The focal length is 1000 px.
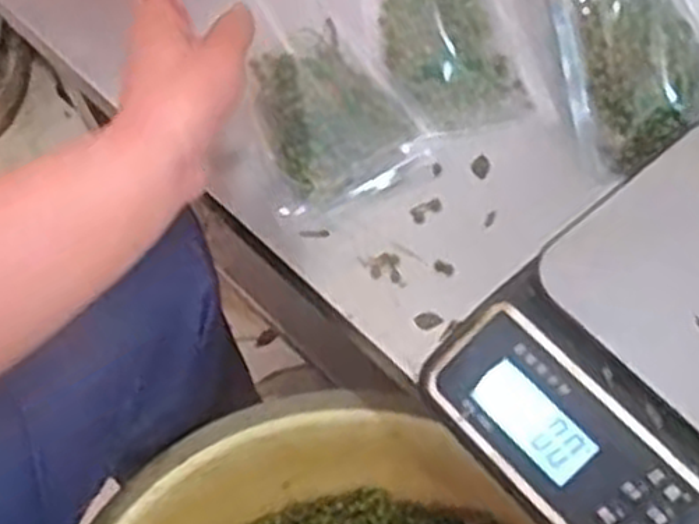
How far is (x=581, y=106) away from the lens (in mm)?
570

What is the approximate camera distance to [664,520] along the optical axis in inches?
17.64

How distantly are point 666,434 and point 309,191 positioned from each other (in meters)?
0.227

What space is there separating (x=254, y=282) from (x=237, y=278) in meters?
0.016

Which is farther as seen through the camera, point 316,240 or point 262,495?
point 262,495

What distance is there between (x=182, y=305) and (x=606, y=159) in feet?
0.818

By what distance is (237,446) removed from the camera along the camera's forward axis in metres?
0.629

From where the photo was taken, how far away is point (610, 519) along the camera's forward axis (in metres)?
0.457

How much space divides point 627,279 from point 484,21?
20.8cm

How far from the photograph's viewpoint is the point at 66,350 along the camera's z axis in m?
0.494

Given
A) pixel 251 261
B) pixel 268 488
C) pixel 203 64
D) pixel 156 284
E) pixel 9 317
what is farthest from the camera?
pixel 251 261

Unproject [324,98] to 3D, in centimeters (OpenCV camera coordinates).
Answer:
(-1.4, -9.2, 55.8)

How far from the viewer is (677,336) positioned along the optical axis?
18.20 inches

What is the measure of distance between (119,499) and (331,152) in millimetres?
253

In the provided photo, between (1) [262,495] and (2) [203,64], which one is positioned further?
(1) [262,495]

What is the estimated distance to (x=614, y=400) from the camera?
18.41 inches

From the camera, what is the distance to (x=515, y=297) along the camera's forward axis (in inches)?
19.40

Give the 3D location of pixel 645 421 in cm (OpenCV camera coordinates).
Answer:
(13.3, 7.2, 46.0)

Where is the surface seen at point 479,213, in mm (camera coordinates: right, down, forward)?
(72, -27, 565)

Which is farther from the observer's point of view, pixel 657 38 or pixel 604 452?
pixel 657 38

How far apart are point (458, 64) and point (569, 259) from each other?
0.160 m

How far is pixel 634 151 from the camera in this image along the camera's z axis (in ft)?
1.848

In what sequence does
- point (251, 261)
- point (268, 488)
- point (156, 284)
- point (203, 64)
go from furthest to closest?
point (251, 261) > point (268, 488) > point (156, 284) > point (203, 64)
